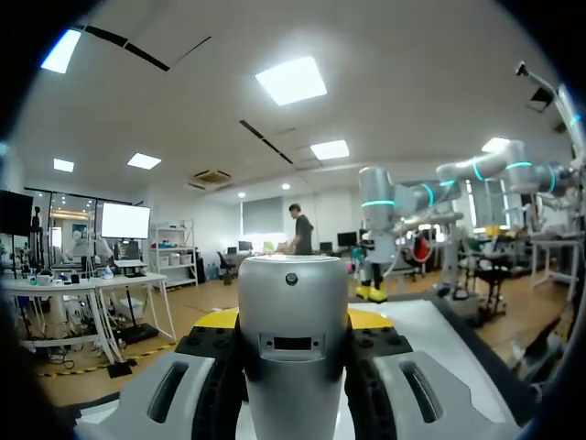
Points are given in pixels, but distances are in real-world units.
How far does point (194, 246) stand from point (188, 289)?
3.859 feet

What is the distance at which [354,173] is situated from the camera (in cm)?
434.8

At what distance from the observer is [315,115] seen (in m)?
2.310

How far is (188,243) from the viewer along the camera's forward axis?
182.83 inches

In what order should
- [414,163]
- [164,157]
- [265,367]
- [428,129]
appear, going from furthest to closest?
[414,163]
[164,157]
[428,129]
[265,367]

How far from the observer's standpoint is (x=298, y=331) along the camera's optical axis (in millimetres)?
69

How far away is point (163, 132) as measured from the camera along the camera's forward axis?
206.5 cm

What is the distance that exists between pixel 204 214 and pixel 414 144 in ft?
18.058

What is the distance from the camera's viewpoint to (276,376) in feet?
0.214

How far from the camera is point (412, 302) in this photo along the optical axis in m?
0.631

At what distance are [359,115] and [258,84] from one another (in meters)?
1.410

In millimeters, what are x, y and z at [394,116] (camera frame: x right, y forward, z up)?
(1381, 2202, 1569)

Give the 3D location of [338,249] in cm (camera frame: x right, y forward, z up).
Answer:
(107.7, 503.0, -60.9)

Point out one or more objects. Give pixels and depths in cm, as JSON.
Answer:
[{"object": "probe", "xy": [293, 368], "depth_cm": 6.5}]

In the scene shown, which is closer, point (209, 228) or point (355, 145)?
point (355, 145)

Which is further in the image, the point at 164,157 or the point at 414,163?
the point at 414,163

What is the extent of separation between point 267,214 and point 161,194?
121.01 inches

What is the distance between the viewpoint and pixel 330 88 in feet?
5.775
